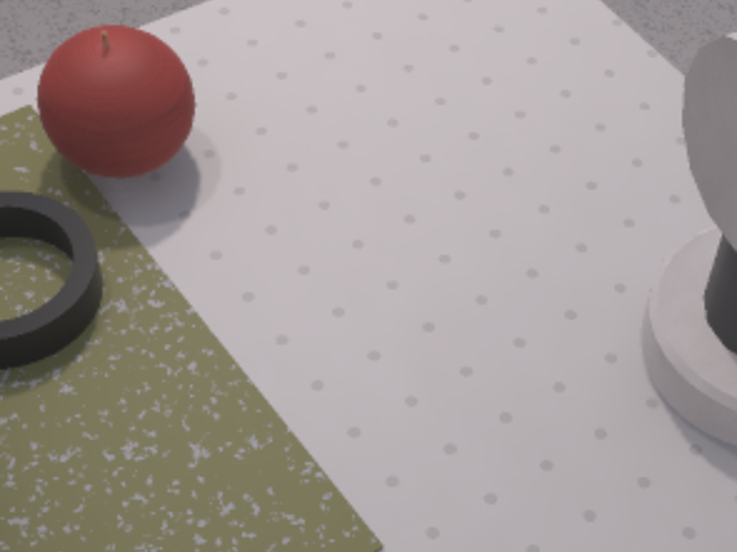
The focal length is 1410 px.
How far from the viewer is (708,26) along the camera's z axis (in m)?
2.290

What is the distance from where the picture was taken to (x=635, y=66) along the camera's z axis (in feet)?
2.841

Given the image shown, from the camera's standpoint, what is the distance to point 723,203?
2.010 ft

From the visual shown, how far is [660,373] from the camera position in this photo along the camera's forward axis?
69.6 cm

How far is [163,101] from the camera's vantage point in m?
0.753

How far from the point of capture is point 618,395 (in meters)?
0.708

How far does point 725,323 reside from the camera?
0.676m
